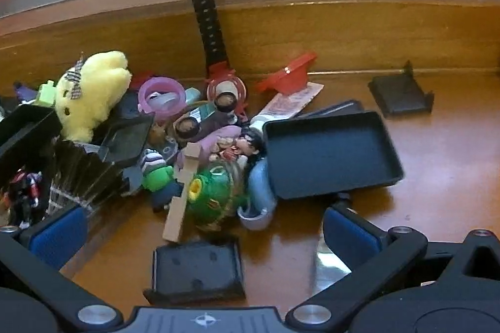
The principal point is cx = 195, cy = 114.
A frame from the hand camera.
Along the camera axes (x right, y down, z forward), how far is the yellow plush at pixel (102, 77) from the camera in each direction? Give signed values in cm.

(-9.7, -4.1, 33.6)

